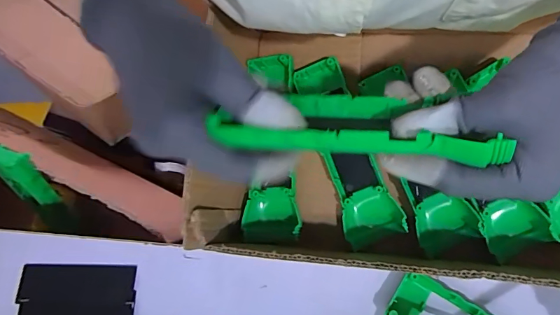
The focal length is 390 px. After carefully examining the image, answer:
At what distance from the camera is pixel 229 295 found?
12.27 inches

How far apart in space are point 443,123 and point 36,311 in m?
0.34

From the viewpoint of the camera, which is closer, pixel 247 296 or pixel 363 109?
pixel 363 109

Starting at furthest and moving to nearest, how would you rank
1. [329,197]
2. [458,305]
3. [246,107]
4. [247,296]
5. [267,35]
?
[267,35]
[329,197]
[247,296]
[458,305]
[246,107]

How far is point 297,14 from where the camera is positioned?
22.4 centimetres

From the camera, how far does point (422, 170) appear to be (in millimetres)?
192

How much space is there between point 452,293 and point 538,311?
0.229ft

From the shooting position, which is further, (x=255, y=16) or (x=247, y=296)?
(x=247, y=296)

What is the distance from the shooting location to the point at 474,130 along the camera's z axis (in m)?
0.18

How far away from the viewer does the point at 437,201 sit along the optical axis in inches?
12.24

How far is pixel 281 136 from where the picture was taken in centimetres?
21.3

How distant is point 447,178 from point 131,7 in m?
0.19

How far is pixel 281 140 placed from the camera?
0.21m

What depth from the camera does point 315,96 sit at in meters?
0.23

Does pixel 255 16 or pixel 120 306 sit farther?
pixel 120 306

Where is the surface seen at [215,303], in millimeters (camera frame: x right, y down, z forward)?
(-47, 114, 312)

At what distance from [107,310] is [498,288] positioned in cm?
30.1

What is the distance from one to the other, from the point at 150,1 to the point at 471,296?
0.29m

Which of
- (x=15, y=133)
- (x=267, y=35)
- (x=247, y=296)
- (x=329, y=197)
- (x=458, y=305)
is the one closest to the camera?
(x=458, y=305)

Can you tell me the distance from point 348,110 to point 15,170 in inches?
12.70

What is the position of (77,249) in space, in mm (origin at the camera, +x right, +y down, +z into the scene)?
(-158, 75, 345)

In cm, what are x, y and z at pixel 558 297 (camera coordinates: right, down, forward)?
(20.9, 10.6, 25.6)

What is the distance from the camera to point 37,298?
33.9cm
